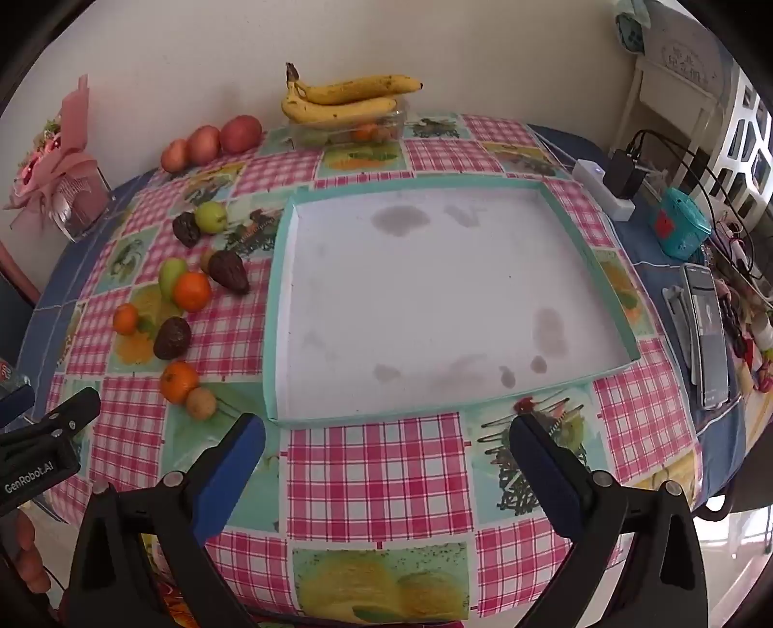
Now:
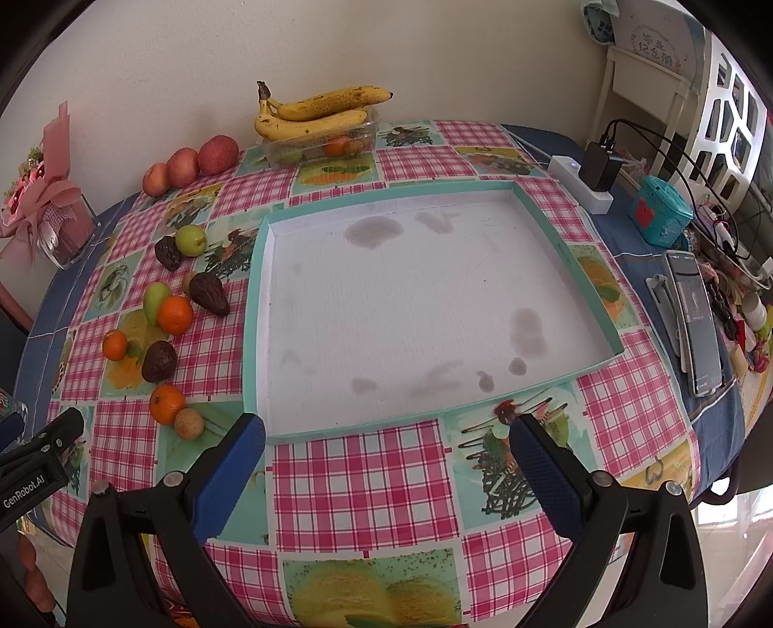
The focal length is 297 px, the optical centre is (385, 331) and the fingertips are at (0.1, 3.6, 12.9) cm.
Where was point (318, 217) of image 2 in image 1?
[344, 201]
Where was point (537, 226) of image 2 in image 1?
[562, 228]
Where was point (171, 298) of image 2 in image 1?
[188, 274]
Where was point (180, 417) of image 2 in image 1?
[192, 396]
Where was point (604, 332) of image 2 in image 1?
[622, 338]
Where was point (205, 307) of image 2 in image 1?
[224, 285]
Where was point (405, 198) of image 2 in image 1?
[433, 189]
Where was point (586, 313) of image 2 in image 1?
[606, 317]
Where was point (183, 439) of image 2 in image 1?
[194, 419]
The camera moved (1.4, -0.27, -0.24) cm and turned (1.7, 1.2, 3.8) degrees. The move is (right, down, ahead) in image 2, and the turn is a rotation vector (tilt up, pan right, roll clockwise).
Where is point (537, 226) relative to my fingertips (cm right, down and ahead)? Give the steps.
In image 1: (562, 228)
Lens distortion: too large to triangulate
Depth: about 27.0 cm
Right of the camera: about 16.1 cm
Down from the camera: about -11.1 cm
Offset = (right, down, depth) - fingertips = (16.1, -11.1, 27.0) - (0.1, 3.6, 12.9) = (16.0, -14.7, 14.1) cm
Between the fingers? no
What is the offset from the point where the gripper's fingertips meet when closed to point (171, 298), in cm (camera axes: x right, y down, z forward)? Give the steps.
In image 1: (188, 274)
Lens distortion: too large to triangulate
Depth: about 22.6 cm
Right of the camera: about -20.2 cm
Down from the camera: about -3.1 cm
Offset = (right, down, depth) - fingertips = (-20.2, -3.1, 22.6) - (0.1, 3.6, 12.9) = (-20.3, -6.7, 9.7) cm
Between the fingers? no
